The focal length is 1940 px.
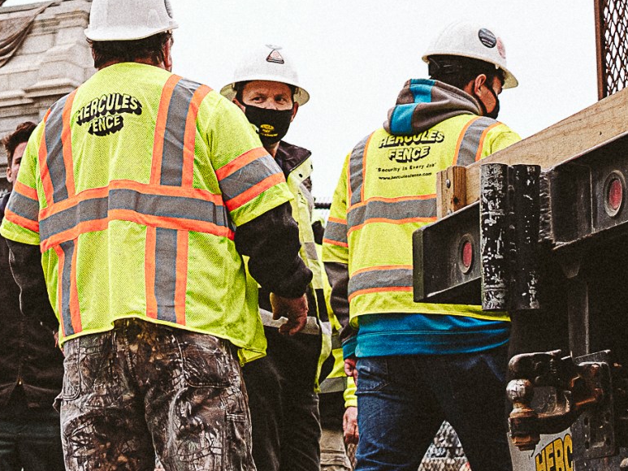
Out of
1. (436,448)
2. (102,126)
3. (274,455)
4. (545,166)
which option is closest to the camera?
(545,166)

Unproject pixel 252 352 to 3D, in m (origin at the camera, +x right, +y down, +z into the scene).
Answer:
(-0.17, 0.33, 5.49)

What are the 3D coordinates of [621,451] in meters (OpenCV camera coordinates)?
(0.66, 0.47, 4.39)

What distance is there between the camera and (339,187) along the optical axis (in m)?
6.86

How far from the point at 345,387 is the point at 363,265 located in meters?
1.85

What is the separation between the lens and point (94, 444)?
532cm

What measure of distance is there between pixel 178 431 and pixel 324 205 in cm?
701

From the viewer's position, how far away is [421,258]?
542 cm

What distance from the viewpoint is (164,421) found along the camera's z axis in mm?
5301

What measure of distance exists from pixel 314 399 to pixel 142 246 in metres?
2.30

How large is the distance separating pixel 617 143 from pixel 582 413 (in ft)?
2.22

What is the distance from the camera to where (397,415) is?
6.23 meters

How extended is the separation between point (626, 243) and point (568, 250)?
128 mm

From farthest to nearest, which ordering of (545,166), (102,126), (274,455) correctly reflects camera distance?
1. (274,455)
2. (102,126)
3. (545,166)

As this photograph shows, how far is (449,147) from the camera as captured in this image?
6183 mm

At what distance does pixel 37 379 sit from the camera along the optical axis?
7.90 metres

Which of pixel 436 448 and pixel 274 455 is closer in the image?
pixel 274 455

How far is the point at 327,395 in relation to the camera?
9287 millimetres

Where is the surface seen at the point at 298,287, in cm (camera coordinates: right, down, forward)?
(-4, 14, 541)

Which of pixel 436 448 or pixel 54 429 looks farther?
pixel 436 448

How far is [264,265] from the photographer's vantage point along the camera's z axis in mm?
5402

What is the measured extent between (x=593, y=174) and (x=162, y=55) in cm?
182

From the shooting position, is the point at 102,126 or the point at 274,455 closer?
the point at 102,126
